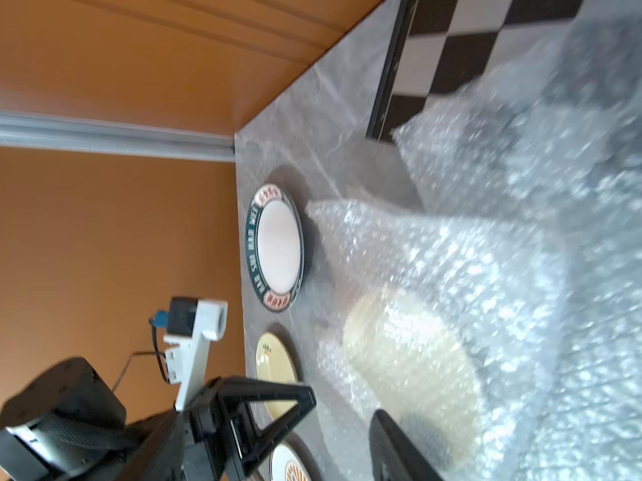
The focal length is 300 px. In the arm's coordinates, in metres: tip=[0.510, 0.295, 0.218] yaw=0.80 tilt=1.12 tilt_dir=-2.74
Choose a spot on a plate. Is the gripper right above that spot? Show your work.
Plate: at (272, 226)
Where the gripper would land: (560, 329)
Error right in the picture ≈ -0.389 m
Error up in the picture ≈ 0.059 m
Picture right, in the arm's axes = (cos(yaw), sin(yaw)) = (cos(0.80), sin(0.80)) = (0.697, 0.717)
Picture up, in the arm's axes = (-sin(yaw), cos(yaw)) = (-0.717, 0.697)
Move = error right × picture right + error up × picture up = -0.389 × (0.697, 0.717) + 0.059 × (-0.717, 0.697) = (-0.313, -0.238) m
New position = tip + move = (0.510, 0.295) + (-0.313, -0.238) = (0.197, 0.057) m
Length of the move = √((-0.313)² + (-0.238)²) = 0.393 m
Lined up (within 0.02 m)? 0.393 ≥ 0.02, so no
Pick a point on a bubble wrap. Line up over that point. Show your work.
Bubble wrap: at (484, 270)
Where the gripper would land: (560, 329)
Error right in the picture ≈ -0.046 m
Error up in the picture ≈ 0.030 m
Picture right, in the arm's axes = (cos(yaw), sin(yaw)) = (cos(0.80), sin(0.80)) = (0.697, 0.717)
Picture up, in the arm's axes = (-sin(yaw), cos(yaw)) = (-0.717, 0.697)
Move = error right × picture right + error up × picture up = -0.046 × (0.697, 0.717) + 0.030 × (-0.717, 0.697) = (-0.054, -0.012) m
New position = tip + move = (0.510, 0.295) + (-0.054, -0.012) = (0.456, 0.283) m
Length of the move = √((-0.054)² + (-0.012)²) = 0.055 m
Lined up before the move (within 0.02 m)? 0.055 ≥ 0.02, so no
